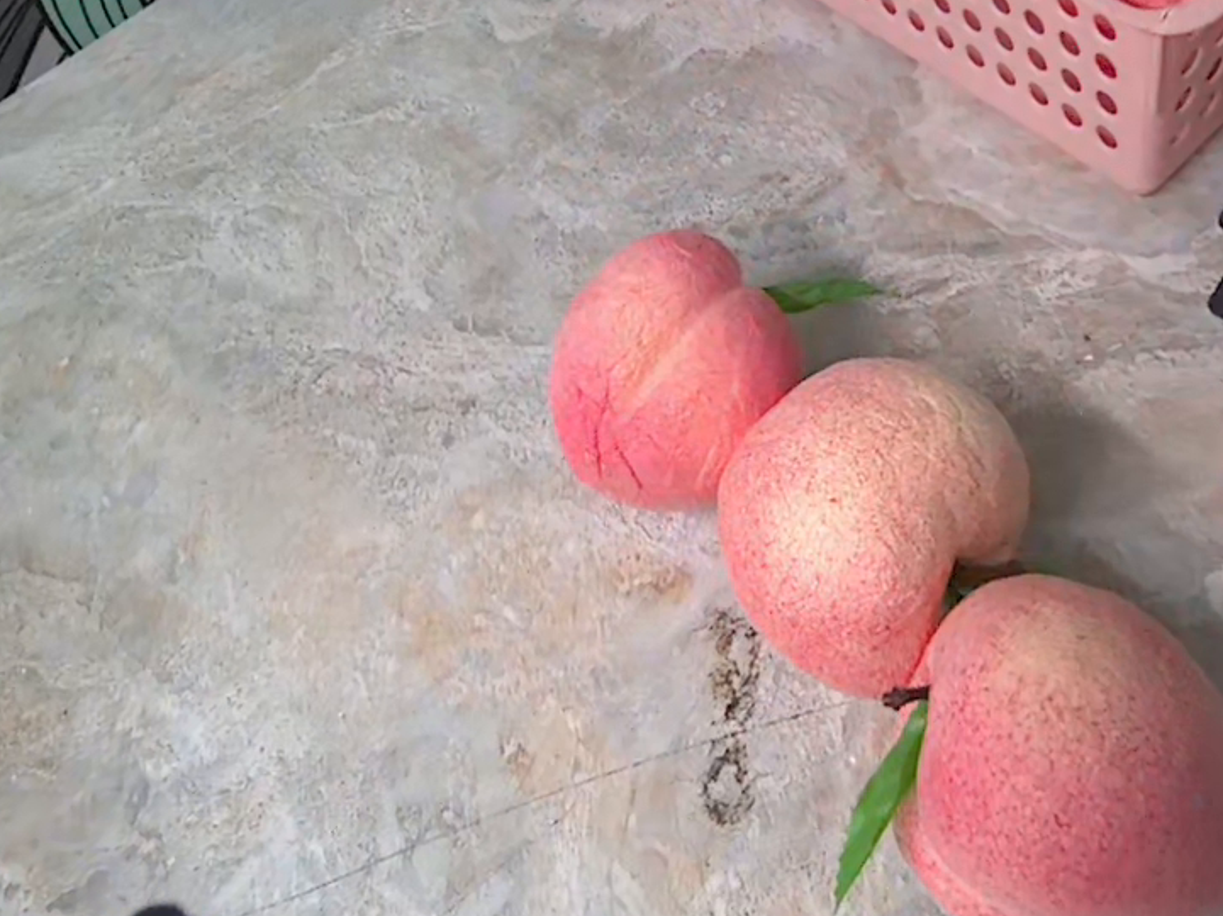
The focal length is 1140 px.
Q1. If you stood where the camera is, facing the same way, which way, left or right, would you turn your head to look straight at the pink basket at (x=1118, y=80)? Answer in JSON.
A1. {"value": "right"}

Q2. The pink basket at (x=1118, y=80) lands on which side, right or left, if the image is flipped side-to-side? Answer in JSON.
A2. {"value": "left"}

